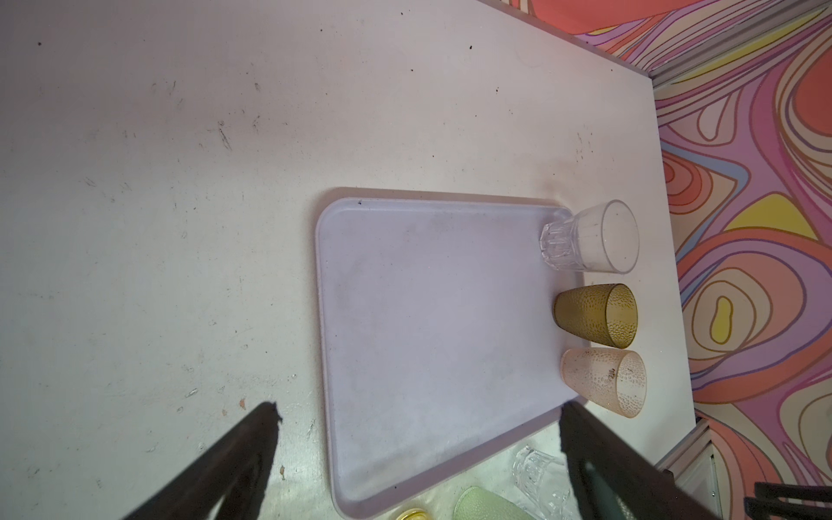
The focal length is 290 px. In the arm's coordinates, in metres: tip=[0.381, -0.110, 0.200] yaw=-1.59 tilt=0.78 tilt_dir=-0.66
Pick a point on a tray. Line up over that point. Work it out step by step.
Tray: pixel (443, 342)
Going straight down, the gripper lands at: (310, 343)
Error right in the image ~ 0.139 m
Error up in the image ~ -0.008 m
Image right, in the arm's axes = (cos(yaw), sin(yaw)) = (cos(-1.59), sin(-1.59)) = (-0.019, -1.000)
Image up, in the arm's axes = (-sin(yaw), cos(yaw)) = (1.000, -0.019)
Move = error right * image right + error up * image up = 0.139 * (-0.019, -1.000) + (-0.008) * (1.000, -0.019) = (-0.011, -0.139) m
Goal = tip + move = (0.381, -0.110) + (-0.011, -0.139) = (0.370, -0.249) m
Length of the move = sqrt((-0.011)**2 + (-0.139)**2) = 0.139 m
Already lined up (within 0.02 m)? 0.139 >= 0.02, so no
